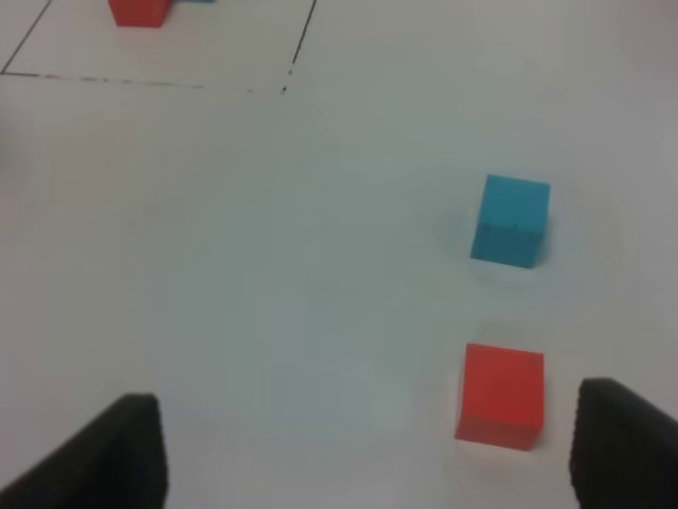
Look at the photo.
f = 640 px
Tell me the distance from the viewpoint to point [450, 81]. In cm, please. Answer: 52.2 cm
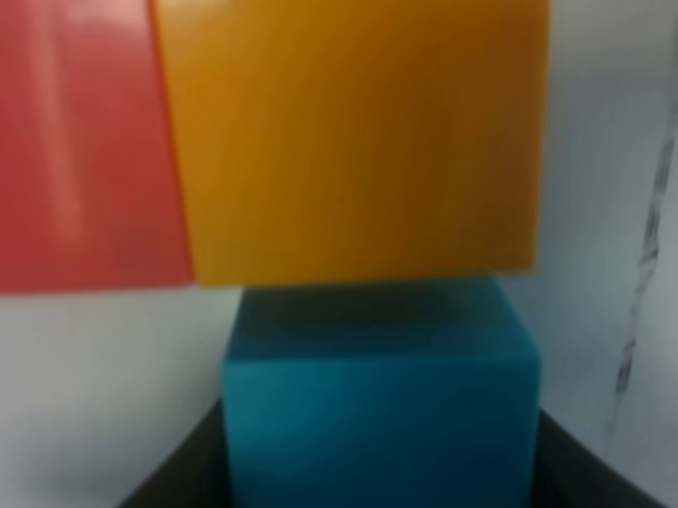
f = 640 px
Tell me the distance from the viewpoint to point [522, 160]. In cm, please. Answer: 7.6 cm
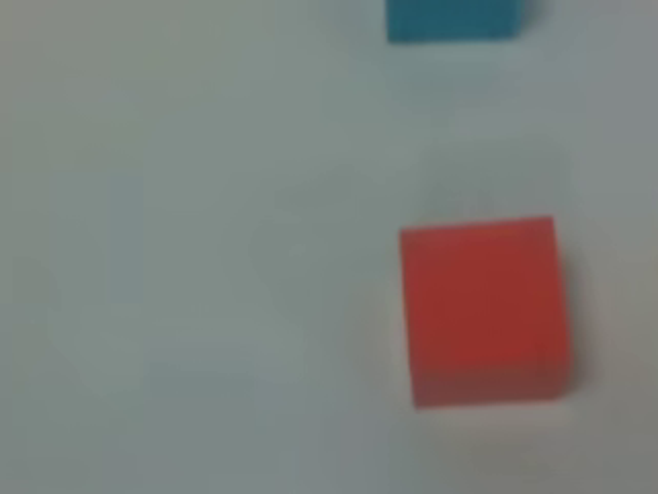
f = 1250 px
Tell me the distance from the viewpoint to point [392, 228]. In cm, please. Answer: 36.2 cm
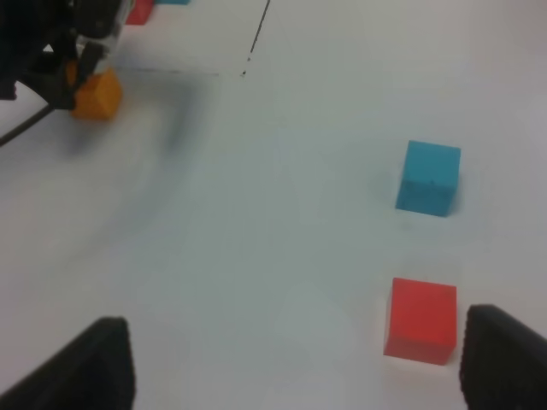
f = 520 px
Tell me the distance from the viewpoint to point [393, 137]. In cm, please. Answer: 46.2 cm
